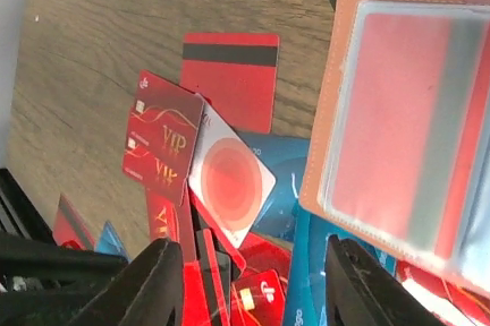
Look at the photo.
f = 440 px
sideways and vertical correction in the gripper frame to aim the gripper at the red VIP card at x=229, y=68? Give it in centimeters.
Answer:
Left: 1.4 centimeters / down: 2.0 centimeters
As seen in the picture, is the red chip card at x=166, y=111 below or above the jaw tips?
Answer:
Above
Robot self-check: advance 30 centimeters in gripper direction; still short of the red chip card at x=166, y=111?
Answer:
No
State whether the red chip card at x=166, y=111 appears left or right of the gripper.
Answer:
Left
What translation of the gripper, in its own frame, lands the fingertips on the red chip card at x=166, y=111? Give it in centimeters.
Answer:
Left: 6.0 centimeters / down: 6.3 centimeters / forward: 20.4 centimeters
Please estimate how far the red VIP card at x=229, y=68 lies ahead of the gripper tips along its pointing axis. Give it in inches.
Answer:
Approx. 7.0 inches
